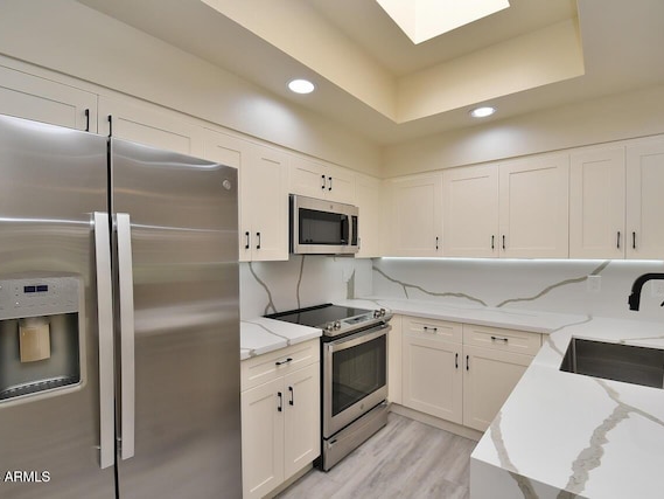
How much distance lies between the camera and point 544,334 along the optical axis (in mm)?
2190

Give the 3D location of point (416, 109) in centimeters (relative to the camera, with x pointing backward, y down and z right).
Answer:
(-264, -110, 66)

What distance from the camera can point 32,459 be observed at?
95 cm

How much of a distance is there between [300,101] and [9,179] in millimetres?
1816

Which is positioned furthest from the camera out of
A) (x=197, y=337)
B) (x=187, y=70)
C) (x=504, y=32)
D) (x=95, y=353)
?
(x=504, y=32)

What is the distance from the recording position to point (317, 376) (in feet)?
7.05

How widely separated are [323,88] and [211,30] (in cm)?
76

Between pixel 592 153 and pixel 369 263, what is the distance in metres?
2.13

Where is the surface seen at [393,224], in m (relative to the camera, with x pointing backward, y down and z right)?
(-3.31, -0.24, 0.61)

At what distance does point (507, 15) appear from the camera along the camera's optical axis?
1984 mm

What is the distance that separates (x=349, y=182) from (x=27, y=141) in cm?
228

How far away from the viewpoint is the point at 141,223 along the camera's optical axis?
1.17 m

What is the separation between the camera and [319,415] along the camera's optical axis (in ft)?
7.06

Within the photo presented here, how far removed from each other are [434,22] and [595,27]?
0.98 m

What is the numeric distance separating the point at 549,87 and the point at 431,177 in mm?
1129

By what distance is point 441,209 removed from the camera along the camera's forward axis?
3.00 m

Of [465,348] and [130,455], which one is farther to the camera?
[465,348]

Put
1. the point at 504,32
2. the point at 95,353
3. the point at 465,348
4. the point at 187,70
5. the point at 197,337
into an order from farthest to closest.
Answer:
1. the point at 465,348
2. the point at 504,32
3. the point at 187,70
4. the point at 197,337
5. the point at 95,353

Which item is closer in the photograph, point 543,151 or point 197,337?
point 197,337

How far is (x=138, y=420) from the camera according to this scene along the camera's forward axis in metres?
1.17

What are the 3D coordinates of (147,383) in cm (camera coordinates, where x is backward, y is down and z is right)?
(-119, 47, -64)

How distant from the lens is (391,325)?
2.87 metres
